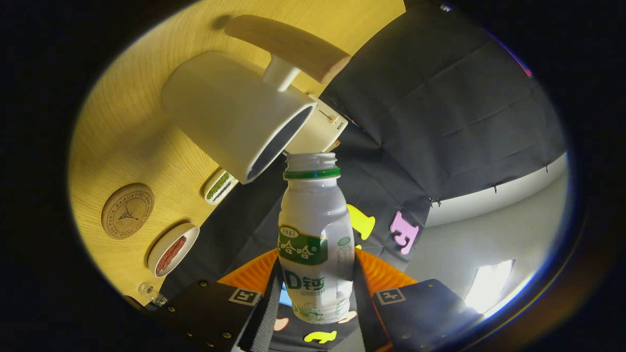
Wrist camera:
Q: Let me check the distance from the cup located at (232, 112) to point (438, 123).
A: 43 cm B: 251 cm C: 78 cm D: 140 cm
A: D
Q: What's the length of the vector from point (232, 193) to the box located at (321, 131)?
A: 32 cm B: 20 cm C: 53 cm D: 12 cm
A: C
Q: Seen from the camera, which is farther off, the bottle located at (316, 238) or the box located at (321, 131)?
A: the box B: the bottle
A: A
Q: is point (438, 123) behind point (228, 117) depth-wise
A: No B: Yes
A: B
Q: What is the depth value of the cup located at (232, 112)?
A: 3 cm B: 16 cm C: 10 cm D: 6 cm
A: C
Q: From this vantage point, how far off is point (232, 193)?
A: 76 cm B: 41 cm
A: A
